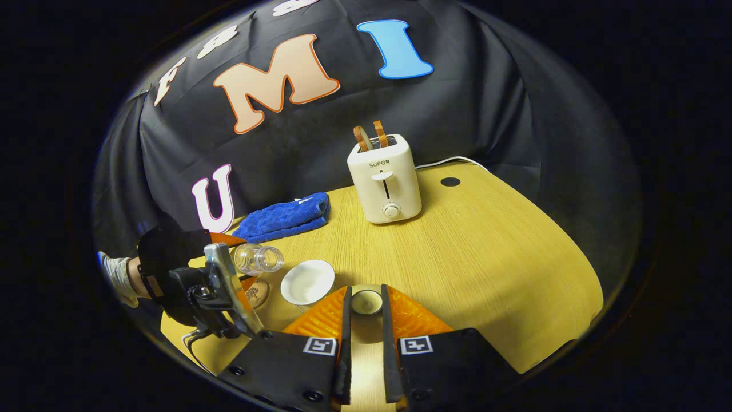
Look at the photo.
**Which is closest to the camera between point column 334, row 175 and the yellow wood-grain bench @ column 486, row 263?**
the yellow wood-grain bench @ column 486, row 263

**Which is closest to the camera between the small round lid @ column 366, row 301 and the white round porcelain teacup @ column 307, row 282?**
the small round lid

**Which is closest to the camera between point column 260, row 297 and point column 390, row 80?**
point column 260, row 297

